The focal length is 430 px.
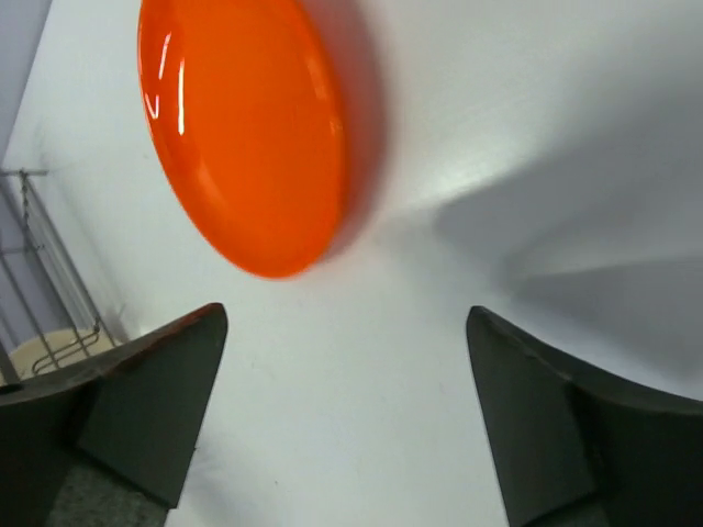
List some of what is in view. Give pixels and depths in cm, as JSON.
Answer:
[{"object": "rack", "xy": [44, 286], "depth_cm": 69.2}]

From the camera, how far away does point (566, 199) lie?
0.130 m

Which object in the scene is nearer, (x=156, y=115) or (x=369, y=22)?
(x=369, y=22)

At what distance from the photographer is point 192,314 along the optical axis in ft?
0.430

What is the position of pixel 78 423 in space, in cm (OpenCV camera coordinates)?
(-4.9, 2.8, 7.4)

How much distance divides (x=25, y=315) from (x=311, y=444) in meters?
0.637

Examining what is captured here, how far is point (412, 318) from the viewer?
187mm

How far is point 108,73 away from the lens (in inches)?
12.36

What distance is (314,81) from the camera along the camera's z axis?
16.9 cm

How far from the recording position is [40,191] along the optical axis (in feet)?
1.801

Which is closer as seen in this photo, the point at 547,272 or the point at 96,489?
the point at 96,489

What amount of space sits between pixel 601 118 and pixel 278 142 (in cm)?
13.5

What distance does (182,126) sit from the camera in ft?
0.807

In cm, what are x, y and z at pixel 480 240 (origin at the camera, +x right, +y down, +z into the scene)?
(4.3, -0.7, 15.4)

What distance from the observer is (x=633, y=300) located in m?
0.126

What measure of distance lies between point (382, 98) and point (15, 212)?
746 mm

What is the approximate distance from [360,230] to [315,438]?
0.155 m

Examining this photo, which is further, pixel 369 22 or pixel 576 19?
pixel 369 22
